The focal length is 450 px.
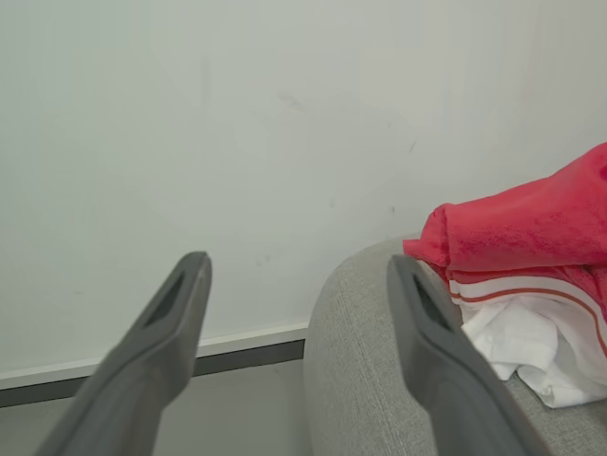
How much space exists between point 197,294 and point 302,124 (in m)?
0.499

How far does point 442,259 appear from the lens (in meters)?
0.261

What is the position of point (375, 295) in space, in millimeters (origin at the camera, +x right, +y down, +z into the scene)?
(56, 53, 356)

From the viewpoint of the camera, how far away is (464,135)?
61.2 cm

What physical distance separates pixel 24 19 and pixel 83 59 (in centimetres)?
7.1

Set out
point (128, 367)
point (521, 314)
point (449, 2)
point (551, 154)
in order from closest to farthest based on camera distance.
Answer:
point (128, 367) → point (521, 314) → point (449, 2) → point (551, 154)

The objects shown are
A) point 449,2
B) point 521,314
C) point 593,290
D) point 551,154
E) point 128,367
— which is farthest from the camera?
point 551,154

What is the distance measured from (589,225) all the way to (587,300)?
51mm

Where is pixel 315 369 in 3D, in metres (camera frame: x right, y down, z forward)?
(0.010, 0.117, 0.376)

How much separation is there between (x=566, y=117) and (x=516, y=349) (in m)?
0.498

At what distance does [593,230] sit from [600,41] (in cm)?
50.5

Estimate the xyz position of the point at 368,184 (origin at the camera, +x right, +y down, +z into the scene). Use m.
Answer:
(0.090, -0.060, 0.626)

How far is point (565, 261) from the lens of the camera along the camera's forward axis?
0.733 feet

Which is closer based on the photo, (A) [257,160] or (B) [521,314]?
(B) [521,314]

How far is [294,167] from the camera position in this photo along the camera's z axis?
0.597 metres

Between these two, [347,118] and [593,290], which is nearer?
[593,290]

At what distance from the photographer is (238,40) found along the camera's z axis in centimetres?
51.4

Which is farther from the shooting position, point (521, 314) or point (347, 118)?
point (347, 118)

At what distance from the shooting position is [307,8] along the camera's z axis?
508mm

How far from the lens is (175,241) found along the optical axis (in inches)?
24.48

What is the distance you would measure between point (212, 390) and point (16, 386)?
298mm

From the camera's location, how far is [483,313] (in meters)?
0.267

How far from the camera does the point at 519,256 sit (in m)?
0.235
